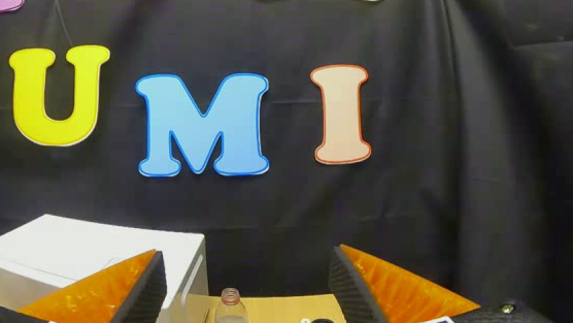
camera-nearest of the microwave oven at pixel <67, 276> and the spot at pixel <398, 194>:
the microwave oven at pixel <67, 276>
the microwave oven at pixel <67, 276> distance from the spot at pixel <502, 27>:
105.9 centimetres
the spot at pixel <345, 4> to the spot at pixel <76, 29> straight line:
77.0 centimetres
nearest pick (the spot at pixel <76, 29>, the spot at pixel <345, 4>):
the spot at pixel <76, 29>
distance from camera to the spot at pixel <305, 297>:
79.3 centimetres
the spot at pixel <425, 217>/the spot at pixel <502, 27> farther from lens:
the spot at pixel <425, 217>
